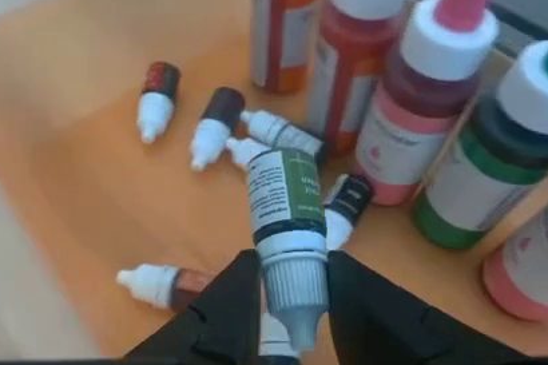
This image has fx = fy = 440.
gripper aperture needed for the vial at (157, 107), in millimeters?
Best guess: 18 millimeters.
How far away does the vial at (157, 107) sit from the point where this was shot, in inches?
About 8.9 inches.
